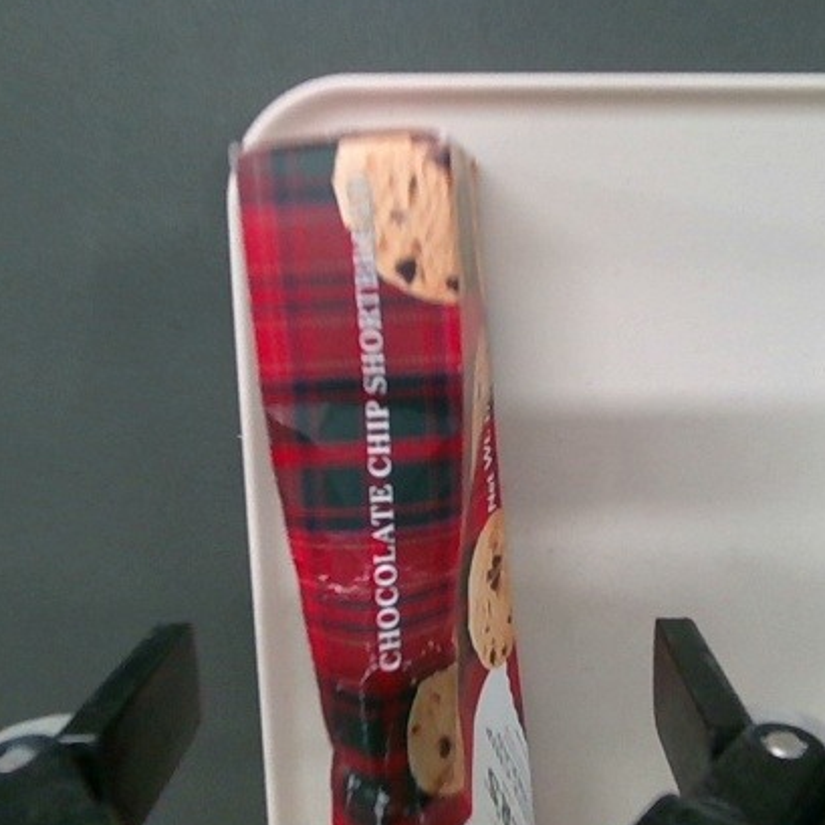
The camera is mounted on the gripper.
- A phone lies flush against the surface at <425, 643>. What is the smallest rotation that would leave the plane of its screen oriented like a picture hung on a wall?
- 53°
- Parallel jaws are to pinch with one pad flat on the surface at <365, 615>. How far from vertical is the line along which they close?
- 7°
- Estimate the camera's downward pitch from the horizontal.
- 78°
